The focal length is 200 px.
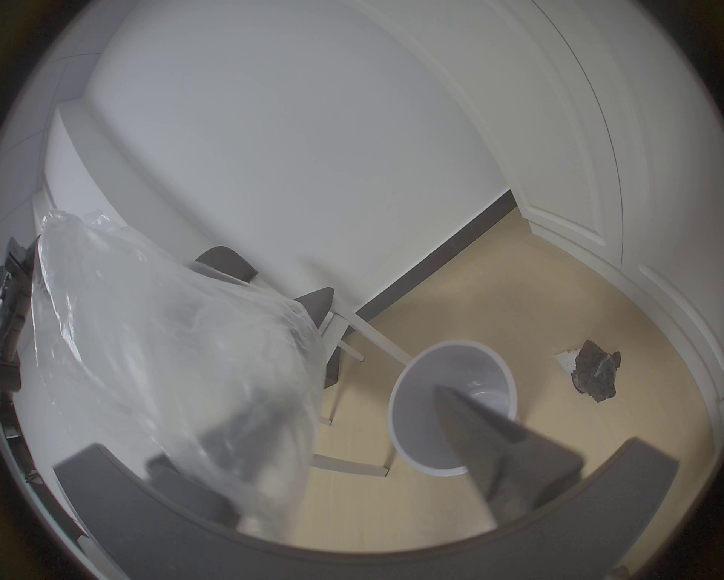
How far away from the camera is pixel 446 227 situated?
786 millimetres

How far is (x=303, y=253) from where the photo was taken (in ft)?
2.789

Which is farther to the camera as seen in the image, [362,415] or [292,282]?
[292,282]

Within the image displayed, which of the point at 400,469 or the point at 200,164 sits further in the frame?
the point at 200,164

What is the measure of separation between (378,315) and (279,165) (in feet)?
2.744

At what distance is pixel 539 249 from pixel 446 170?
454 mm

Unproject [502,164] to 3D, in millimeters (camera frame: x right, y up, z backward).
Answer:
(421, 380, -440)

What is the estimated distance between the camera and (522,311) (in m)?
0.471

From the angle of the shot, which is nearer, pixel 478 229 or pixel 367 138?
pixel 367 138

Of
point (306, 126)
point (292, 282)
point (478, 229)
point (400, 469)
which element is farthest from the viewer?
point (292, 282)

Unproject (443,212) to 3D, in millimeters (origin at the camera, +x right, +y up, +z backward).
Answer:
(340, 330, -750)

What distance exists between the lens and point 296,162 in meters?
0.639

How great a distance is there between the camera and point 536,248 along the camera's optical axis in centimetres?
53.3

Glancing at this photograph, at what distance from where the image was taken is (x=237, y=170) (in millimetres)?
634

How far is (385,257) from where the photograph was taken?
34.11 inches

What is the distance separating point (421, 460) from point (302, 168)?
0.904 meters

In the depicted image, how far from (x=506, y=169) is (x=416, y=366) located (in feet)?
2.014

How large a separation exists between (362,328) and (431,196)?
0.601 m

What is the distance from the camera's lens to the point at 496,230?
2.420 ft

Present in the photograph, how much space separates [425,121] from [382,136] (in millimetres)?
173

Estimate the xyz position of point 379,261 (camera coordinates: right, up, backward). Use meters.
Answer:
(0.080, 0.133, -0.877)

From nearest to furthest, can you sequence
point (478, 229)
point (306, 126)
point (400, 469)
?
point (400, 469) → point (306, 126) → point (478, 229)

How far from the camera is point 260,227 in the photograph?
0.775 metres
